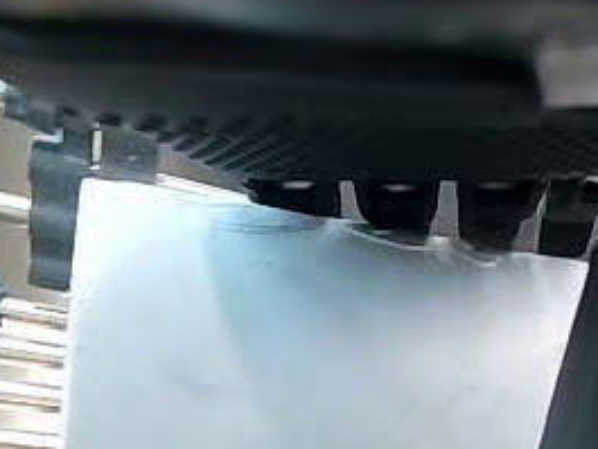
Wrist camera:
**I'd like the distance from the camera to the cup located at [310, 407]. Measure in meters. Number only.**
0.083

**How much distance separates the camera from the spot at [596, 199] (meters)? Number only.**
0.080

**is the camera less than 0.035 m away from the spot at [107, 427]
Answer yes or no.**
no

